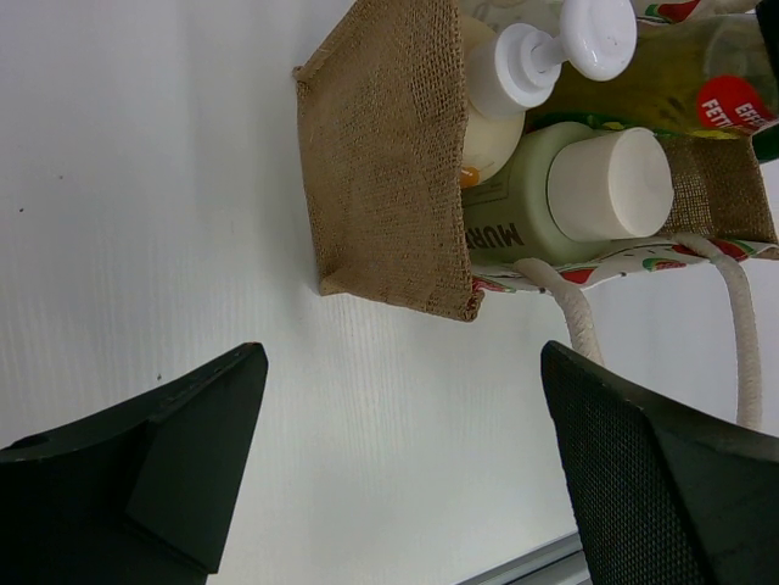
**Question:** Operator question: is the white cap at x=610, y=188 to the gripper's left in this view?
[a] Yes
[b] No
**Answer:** b

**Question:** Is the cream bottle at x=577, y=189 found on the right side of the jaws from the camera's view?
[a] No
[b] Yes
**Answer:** b

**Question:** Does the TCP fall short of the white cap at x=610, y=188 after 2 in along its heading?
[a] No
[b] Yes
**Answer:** b

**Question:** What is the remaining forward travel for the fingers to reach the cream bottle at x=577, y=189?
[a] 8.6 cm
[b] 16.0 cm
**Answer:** a

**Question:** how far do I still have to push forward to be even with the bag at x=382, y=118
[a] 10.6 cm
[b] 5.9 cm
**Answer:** a

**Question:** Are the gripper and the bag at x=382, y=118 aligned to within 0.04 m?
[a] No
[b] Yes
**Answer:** b

